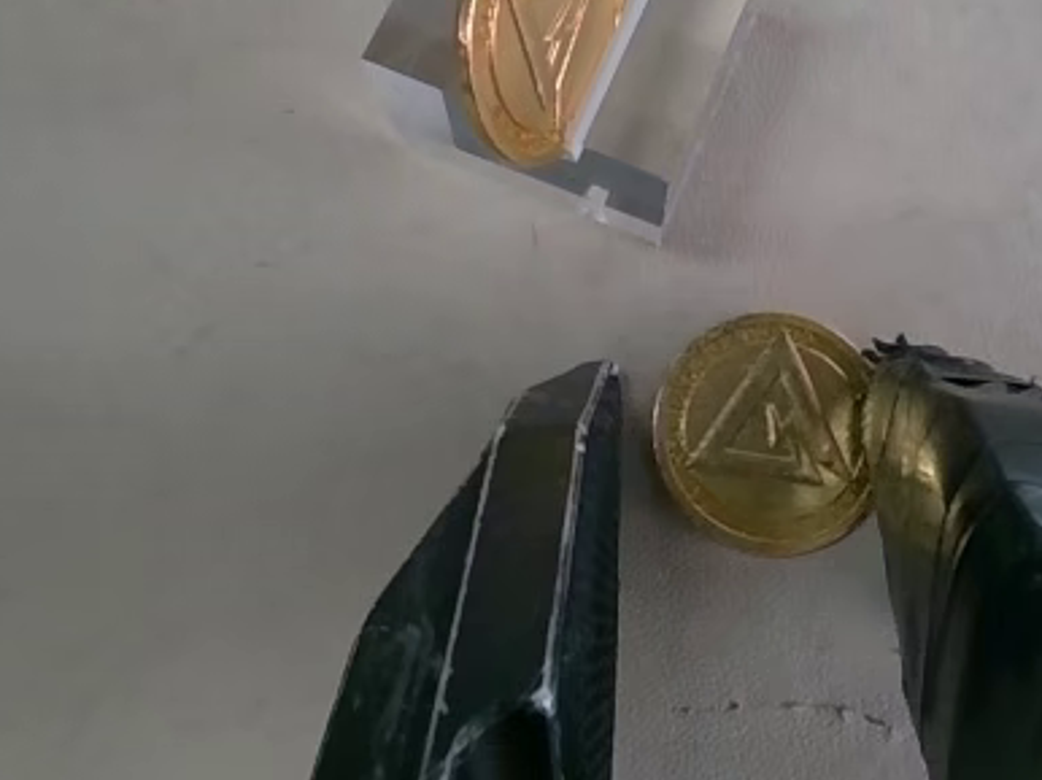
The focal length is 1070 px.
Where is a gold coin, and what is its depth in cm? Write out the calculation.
Pixel: (759, 452)
Opposite edges: (761, 314), (761, 551)
Size in pixels = 551 - 314 = 237 px
Actual size ≈ 2.2 cm
Depth = focal length × actual size / size in pixels = 1070 × 2.2 / 237 = 9.9 cm
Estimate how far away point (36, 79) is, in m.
0.111
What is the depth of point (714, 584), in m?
0.100
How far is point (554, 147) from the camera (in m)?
0.093
